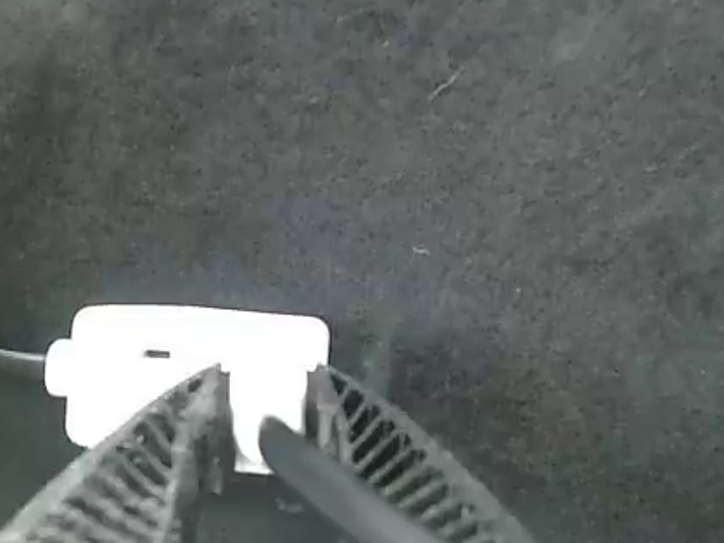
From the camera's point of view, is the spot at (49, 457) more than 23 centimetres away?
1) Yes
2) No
2
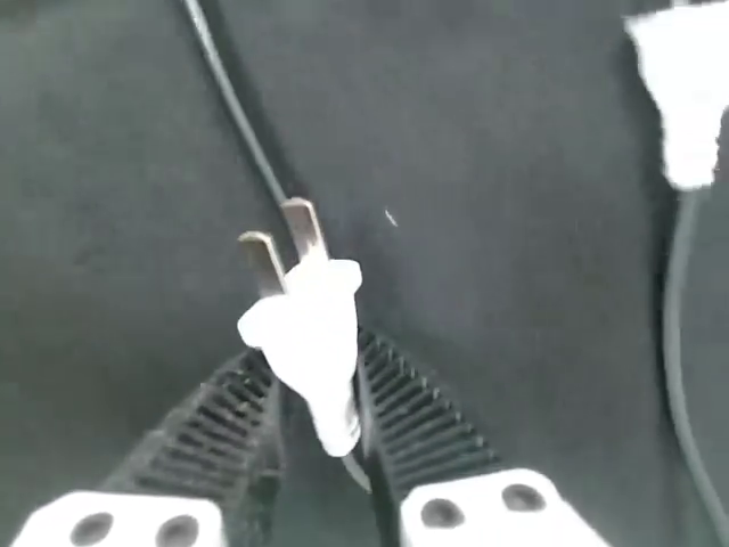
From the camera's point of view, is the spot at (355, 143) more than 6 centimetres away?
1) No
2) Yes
2
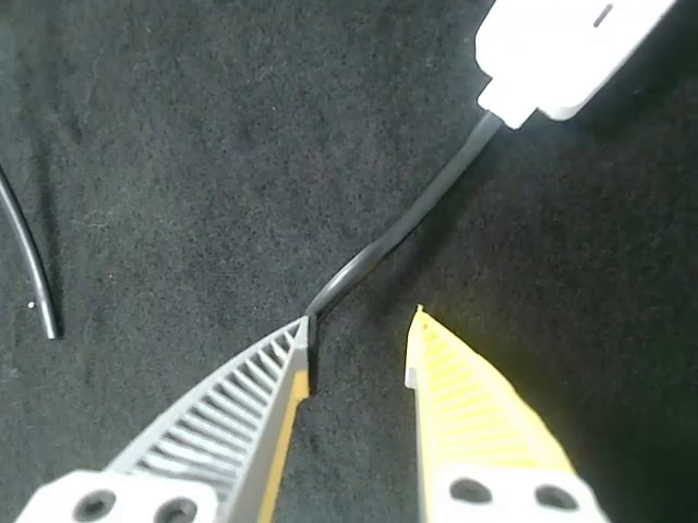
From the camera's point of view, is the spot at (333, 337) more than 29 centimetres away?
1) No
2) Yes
1
